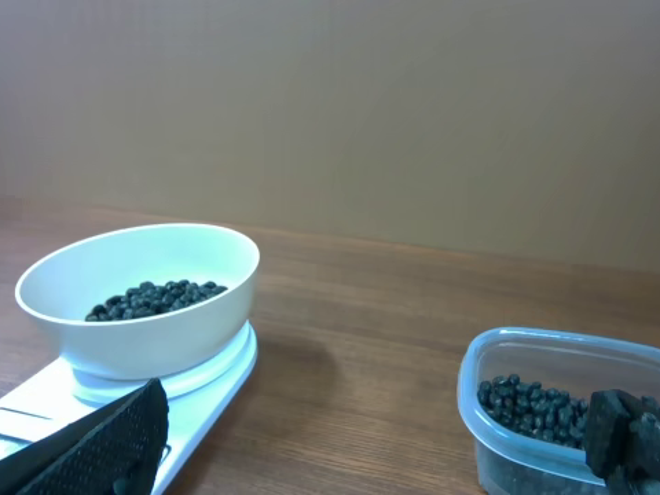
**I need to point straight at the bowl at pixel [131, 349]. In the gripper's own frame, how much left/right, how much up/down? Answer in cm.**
16.4 left, 10.8 down

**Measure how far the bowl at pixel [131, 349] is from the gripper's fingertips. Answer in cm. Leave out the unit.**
25.3

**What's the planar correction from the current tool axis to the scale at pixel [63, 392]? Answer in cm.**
23.6 left, 16.0 down

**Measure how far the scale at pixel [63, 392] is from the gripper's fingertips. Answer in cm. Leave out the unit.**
33.5

